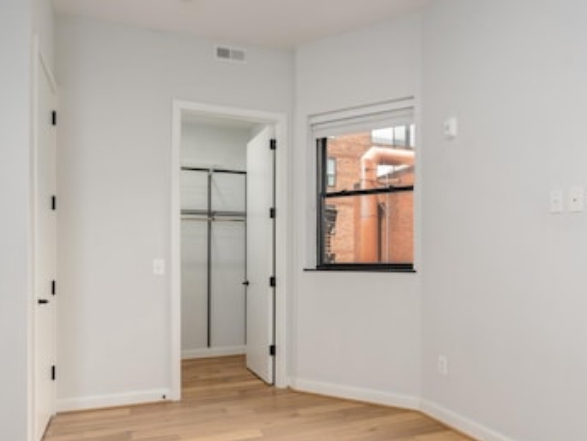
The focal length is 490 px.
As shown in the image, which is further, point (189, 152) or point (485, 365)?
point (189, 152)

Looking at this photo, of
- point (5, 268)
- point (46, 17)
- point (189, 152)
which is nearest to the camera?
point (5, 268)

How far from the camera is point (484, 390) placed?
283 cm

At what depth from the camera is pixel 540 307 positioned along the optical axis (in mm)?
2450

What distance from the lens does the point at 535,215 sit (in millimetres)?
2521

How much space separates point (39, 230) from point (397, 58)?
269 centimetres

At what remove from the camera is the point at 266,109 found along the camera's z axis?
14.0 ft

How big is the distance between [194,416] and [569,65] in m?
3.20

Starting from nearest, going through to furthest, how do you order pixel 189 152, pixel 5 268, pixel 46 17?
pixel 5 268 < pixel 46 17 < pixel 189 152

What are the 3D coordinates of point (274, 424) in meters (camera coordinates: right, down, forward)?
(-0.12, 1.39, 3.26)

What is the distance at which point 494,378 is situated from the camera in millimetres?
2749

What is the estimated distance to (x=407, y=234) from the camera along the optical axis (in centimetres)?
365

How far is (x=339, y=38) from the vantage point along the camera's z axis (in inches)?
158

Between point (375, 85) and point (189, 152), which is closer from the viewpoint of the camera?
point (375, 85)

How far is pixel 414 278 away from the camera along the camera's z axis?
11.6 feet

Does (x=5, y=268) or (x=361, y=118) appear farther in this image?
(x=361, y=118)

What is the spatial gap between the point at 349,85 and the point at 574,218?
2152 millimetres

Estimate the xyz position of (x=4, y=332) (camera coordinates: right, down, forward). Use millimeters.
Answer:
(-1501, 600, 2706)

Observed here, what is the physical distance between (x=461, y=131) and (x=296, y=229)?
5.29ft

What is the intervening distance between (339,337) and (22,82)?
105 inches

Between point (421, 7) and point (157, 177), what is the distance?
2.34 meters

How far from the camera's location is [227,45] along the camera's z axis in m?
4.21

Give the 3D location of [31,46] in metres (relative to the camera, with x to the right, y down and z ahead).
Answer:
(-1.40, -0.93, 2.89)
